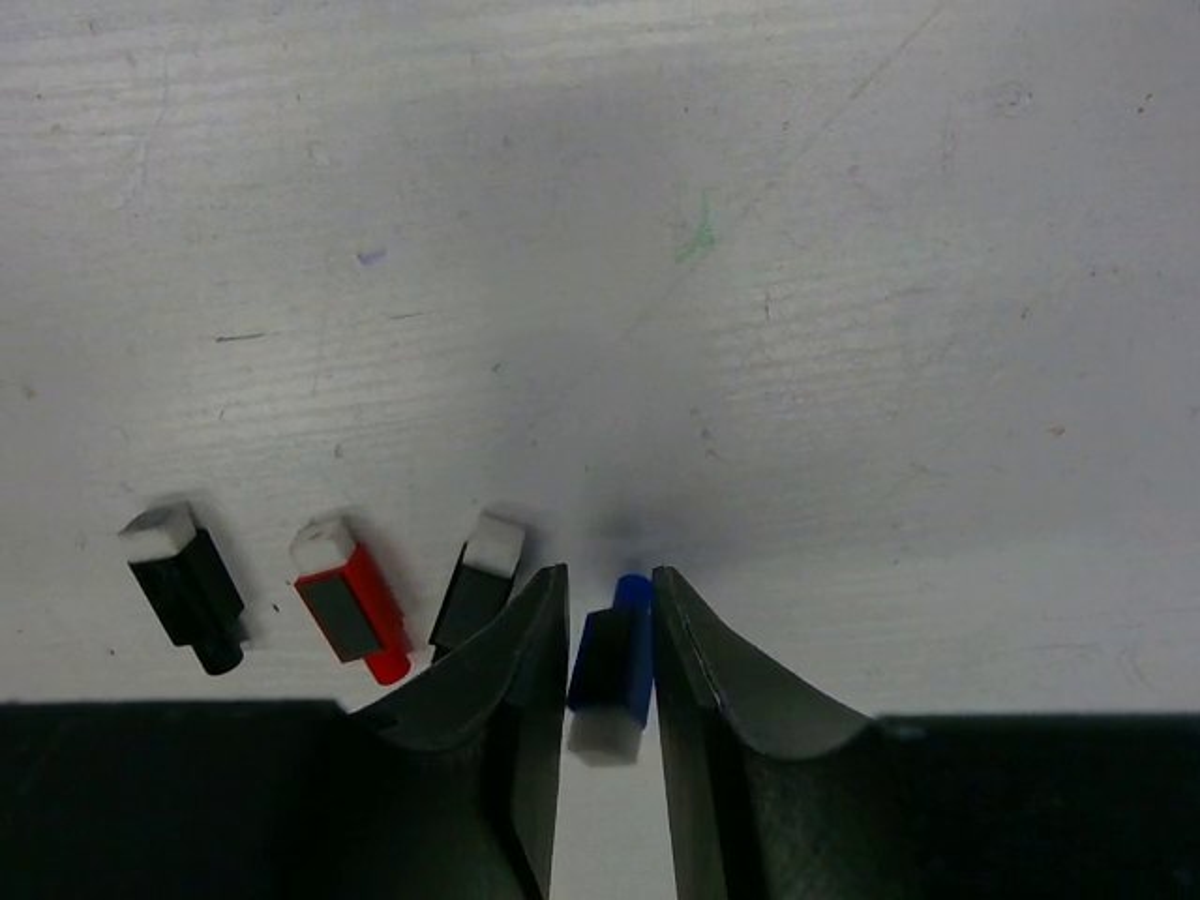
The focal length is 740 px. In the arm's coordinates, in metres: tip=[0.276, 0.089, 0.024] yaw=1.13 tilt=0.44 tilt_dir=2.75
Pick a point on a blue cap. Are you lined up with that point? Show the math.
Blue cap: at (634, 591)
Going straight down, the gripper lands at: (610, 516)
Error right in the image ≈ 0.005 m
Error up in the image ≈ -0.014 m
Image right, in the arm's axes = (cos(yaw), sin(yaw)) = (cos(1.13), sin(1.13)) = (0.427, 0.904)
Image up, in the arm's axes = (-sin(yaw), cos(yaw)) = (-0.904, 0.427)
Move = error right × image right + error up × image up = 0.005 × (0.427, 0.904) + (-0.014) × (-0.904, 0.427) = (0.015, -0.001) m
New position = tip + move = (0.276, 0.089) + (0.015, -0.001) = (0.291, 0.088) m
Distance to move = √(0.015² + (-0.001)²) = 0.015 m
Lined up (within 0.02 m)? 0.015 < 0.02, so yes
